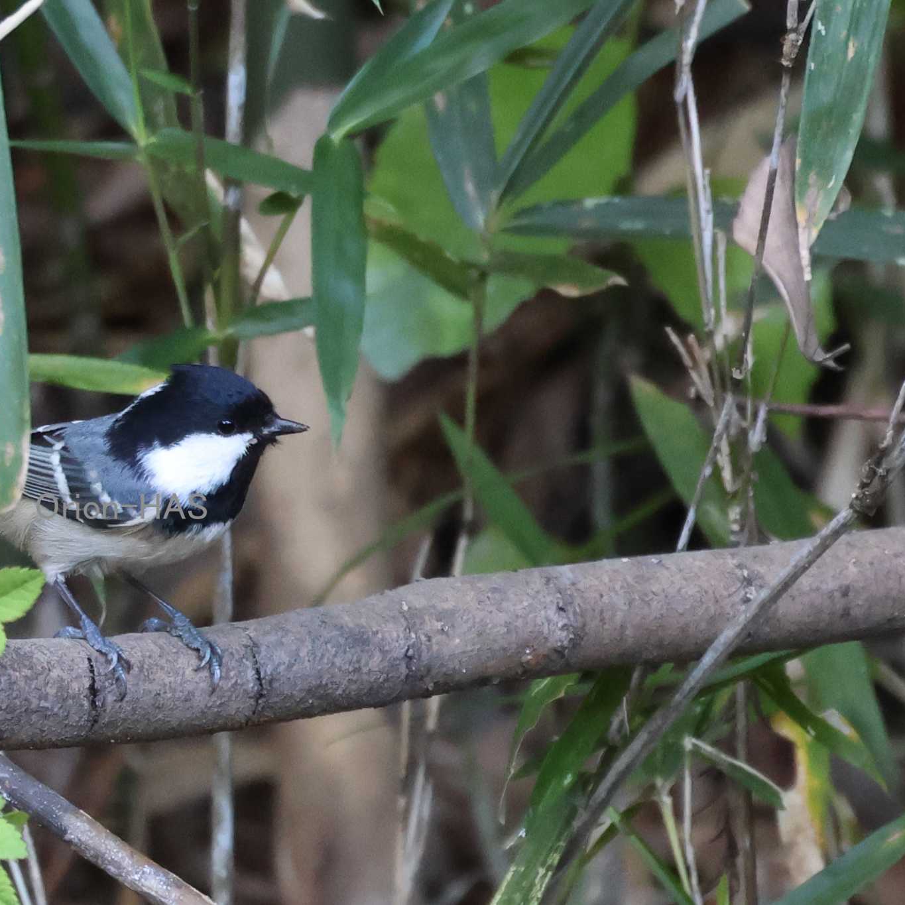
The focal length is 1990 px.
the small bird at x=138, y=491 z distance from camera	18 in
